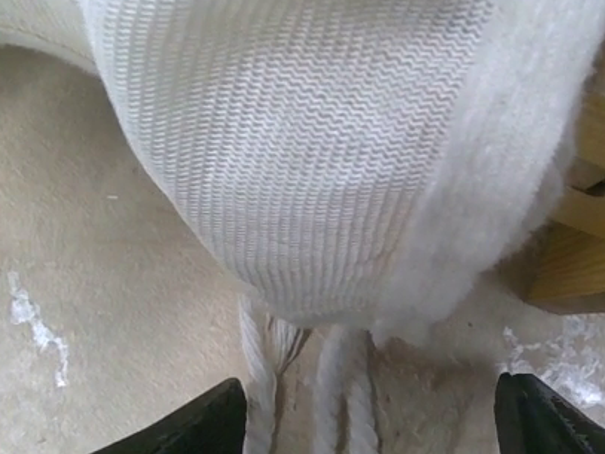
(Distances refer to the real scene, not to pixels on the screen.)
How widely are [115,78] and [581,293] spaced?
0.289ft

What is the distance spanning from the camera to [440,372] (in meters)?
0.15

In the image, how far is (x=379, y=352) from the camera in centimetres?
15.8

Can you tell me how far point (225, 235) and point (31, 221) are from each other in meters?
0.11

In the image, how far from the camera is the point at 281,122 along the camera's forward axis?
2.64 inches

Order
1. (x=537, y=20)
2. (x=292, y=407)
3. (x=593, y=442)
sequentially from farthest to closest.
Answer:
(x=292, y=407) → (x=593, y=442) → (x=537, y=20)

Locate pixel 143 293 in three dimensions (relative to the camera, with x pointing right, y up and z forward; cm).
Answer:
(-3.8, -1.7, 16.5)

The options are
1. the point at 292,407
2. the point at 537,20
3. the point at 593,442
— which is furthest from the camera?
the point at 292,407

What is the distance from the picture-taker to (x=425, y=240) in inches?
2.57

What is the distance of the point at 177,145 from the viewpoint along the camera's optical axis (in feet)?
0.24

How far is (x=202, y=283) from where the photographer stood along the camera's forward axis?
6.48 inches

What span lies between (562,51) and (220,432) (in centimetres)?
9.9

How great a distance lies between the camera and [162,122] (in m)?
0.07

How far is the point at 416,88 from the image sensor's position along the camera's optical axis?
6.0 centimetres

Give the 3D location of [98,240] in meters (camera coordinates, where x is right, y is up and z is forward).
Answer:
(-0.049, -0.004, 0.169)

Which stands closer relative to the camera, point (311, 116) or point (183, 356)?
point (311, 116)

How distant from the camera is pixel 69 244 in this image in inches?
6.65

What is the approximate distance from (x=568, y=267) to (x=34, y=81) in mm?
138

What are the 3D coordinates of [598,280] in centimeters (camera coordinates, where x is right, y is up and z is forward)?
(5.2, -0.9, 10.6)

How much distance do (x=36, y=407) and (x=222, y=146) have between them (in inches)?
4.72

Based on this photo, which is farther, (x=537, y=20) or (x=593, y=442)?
(x=593, y=442)

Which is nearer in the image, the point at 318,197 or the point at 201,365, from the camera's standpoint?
the point at 318,197
